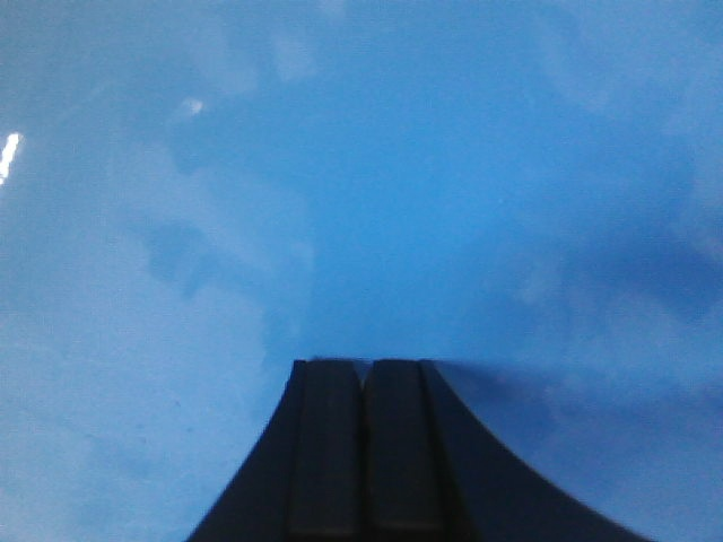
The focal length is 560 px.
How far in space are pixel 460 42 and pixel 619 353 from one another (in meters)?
0.07

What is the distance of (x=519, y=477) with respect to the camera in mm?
72

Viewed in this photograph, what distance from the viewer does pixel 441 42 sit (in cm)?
9.9

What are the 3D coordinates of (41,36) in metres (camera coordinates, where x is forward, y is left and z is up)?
(0.099, 0.056, 0.038)

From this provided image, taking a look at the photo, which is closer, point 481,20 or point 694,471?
point 481,20

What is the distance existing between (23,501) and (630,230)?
5.56 inches

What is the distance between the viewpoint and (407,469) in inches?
3.16

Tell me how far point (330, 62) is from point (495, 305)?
0.185 ft

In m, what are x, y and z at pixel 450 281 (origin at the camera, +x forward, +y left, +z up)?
(0.111, -0.018, -0.006)

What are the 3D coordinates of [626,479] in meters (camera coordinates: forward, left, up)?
(0.120, -0.056, -0.048)

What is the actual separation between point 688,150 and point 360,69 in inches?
2.42

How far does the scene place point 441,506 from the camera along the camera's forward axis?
0.07m

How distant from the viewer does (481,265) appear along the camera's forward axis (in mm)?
110

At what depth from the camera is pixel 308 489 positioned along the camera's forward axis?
75mm

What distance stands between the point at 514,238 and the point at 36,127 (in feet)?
0.30

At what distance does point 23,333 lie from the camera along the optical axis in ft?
0.38

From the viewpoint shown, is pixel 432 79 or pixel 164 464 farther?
pixel 164 464

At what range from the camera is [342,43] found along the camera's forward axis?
99 mm

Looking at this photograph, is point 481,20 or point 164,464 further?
point 164,464

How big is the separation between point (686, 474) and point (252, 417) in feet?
0.30

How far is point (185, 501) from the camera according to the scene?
0.410 feet
